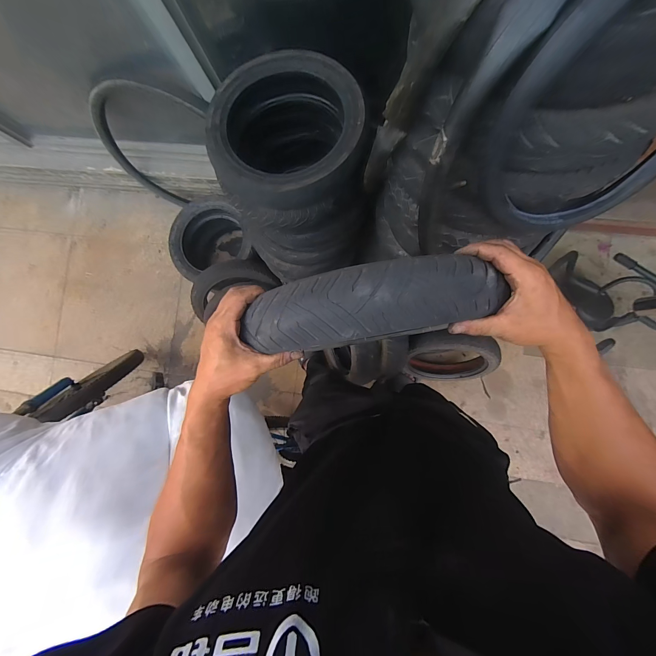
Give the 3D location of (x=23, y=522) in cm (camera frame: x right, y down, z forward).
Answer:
(-51.4, 32.8, 51.9)

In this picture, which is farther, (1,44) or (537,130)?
(1,44)

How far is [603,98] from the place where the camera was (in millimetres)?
331

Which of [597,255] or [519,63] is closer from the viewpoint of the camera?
[519,63]

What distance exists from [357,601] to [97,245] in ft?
5.76

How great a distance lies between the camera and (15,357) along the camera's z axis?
4.692 feet

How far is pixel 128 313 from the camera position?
1.40 metres

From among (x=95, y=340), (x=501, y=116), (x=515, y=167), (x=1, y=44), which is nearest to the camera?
(x=501, y=116)

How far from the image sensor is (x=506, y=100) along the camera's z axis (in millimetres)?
327

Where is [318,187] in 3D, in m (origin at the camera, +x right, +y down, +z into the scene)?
(-0.019, -0.283, 0.619)

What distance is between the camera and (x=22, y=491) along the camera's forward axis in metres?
0.53

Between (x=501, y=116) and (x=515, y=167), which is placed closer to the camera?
(x=501, y=116)

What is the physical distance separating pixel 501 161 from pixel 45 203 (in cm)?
204.7

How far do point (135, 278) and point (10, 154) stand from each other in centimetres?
72.0

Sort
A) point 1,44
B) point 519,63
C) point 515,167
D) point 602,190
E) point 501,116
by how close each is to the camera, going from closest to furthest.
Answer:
point 519,63, point 501,116, point 515,167, point 602,190, point 1,44

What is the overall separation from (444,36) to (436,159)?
4.62 inches

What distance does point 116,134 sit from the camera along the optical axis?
1.09 meters

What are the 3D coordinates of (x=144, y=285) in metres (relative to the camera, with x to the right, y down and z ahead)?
(-0.830, -0.193, 1.395)

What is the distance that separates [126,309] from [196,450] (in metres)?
1.34

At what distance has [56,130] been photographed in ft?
3.91

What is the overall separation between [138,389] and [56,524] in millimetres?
932

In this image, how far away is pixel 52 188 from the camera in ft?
4.69

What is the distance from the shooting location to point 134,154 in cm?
117.0
